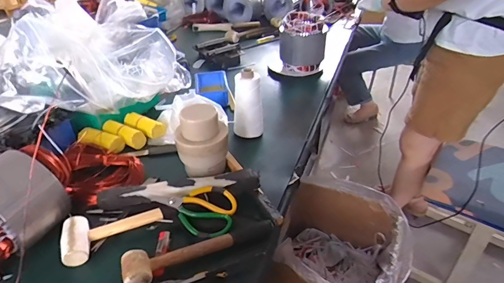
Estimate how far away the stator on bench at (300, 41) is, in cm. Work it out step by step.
Endpoints: (303, 11), (303, 72)
Physical span ≈ 21.4 cm
Span in the image = 72 - 11 = 61 px
Focal length ≈ 340 px
Depth = focal length · physical span / span in the image = 340 · 21.4 / 61 = 119.3 cm
